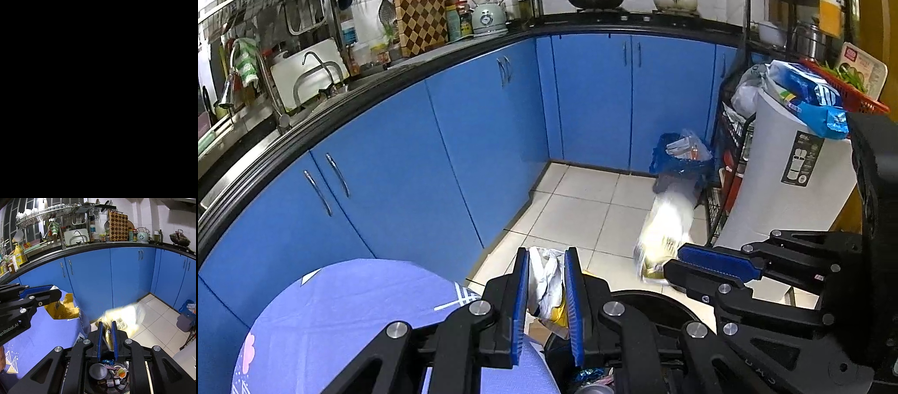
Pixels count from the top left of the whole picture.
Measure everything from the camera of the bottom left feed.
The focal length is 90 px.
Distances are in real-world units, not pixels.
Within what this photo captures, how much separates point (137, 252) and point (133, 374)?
0.98 meters

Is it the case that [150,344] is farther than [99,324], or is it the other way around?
[150,344]

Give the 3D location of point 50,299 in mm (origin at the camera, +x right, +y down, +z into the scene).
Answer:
(-62, 3, 108)

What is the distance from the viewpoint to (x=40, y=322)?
291mm

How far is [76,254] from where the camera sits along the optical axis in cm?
60.2

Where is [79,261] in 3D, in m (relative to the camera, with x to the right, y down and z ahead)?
(-0.136, -0.254, 0.636)

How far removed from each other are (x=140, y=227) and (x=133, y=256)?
0.76 meters

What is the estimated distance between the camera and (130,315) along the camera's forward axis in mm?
131

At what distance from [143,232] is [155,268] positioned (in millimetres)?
585

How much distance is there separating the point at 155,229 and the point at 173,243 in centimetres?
43.6

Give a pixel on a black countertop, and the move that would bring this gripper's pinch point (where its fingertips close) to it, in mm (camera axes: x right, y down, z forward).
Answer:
(107, 245), offset (50, -452, 533)

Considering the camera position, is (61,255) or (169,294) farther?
(169,294)

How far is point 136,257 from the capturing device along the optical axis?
0.83 m

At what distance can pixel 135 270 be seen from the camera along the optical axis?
913 millimetres

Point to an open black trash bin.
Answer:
[107,374]

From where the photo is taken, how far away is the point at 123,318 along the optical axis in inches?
5.04

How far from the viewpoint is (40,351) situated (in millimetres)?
193

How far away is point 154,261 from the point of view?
1003mm

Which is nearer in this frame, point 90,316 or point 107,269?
point 107,269
